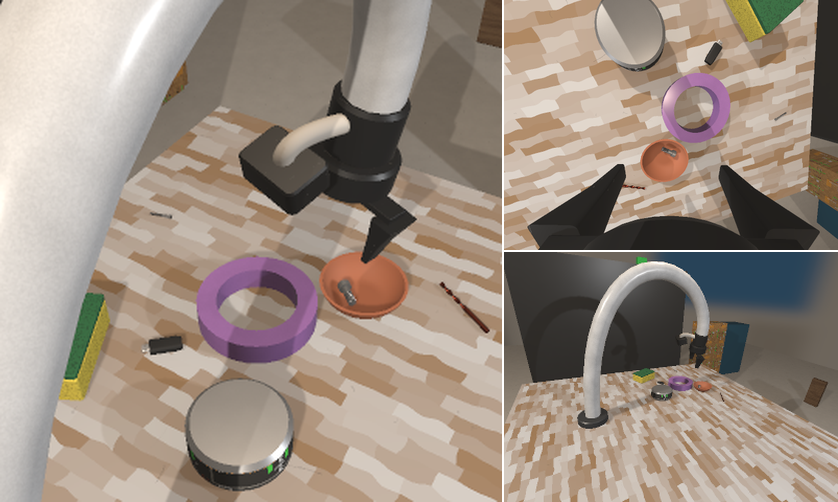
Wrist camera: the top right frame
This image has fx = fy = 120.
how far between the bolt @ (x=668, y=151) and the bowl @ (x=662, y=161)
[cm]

3.1 cm.

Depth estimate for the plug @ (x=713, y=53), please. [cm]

19.4 cm.

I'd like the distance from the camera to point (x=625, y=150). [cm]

22.5 cm.

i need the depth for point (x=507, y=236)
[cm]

24.0 cm.

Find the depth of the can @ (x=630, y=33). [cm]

15.0 cm.

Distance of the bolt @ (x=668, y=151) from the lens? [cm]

22.0 cm.

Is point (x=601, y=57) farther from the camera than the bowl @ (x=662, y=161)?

No.

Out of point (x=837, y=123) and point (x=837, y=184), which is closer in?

Point (x=837, y=123).

